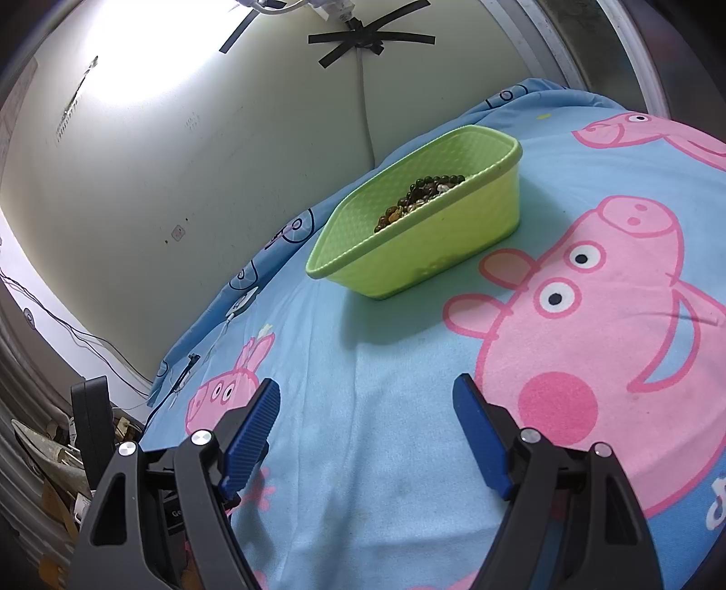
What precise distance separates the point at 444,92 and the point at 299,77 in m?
0.24

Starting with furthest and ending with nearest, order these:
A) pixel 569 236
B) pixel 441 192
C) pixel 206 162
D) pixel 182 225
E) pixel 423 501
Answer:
pixel 182 225
pixel 206 162
pixel 441 192
pixel 569 236
pixel 423 501

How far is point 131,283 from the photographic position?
0.50 m

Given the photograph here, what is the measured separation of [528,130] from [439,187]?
191 mm

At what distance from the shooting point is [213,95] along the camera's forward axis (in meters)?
0.32

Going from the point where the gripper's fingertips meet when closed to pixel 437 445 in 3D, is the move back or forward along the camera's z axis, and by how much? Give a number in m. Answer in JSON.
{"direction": "back", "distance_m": 0.022}

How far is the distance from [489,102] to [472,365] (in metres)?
0.44

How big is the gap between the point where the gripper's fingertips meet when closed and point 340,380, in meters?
0.05

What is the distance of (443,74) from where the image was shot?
33.1 centimetres

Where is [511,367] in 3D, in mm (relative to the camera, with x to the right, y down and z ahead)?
(64, 26, 107)

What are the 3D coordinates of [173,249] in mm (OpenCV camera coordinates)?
(-400, -121, 474)

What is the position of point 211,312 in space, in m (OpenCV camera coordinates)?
(-0.333, 0.011, 0.540)

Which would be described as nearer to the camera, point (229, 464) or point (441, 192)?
point (229, 464)

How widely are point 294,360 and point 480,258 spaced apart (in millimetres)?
171

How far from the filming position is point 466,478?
8.9 cm

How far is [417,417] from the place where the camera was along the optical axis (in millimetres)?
123

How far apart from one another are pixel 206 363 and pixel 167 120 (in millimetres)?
462

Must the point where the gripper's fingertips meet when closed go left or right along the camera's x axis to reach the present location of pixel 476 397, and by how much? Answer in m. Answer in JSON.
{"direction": "right", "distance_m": 0.040}

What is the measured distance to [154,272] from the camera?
1.622 ft

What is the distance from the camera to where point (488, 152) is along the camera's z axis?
19.5 centimetres

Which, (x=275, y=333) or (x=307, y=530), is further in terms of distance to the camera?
(x=275, y=333)

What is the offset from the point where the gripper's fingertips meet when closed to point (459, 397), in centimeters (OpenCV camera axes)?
(3.8, 0.1, -2.2)

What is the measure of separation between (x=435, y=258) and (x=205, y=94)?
48.5cm

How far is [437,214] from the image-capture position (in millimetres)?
143

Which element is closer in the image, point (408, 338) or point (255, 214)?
point (408, 338)

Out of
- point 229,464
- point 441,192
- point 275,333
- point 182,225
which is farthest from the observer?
point 182,225

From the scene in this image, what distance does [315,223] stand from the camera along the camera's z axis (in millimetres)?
434
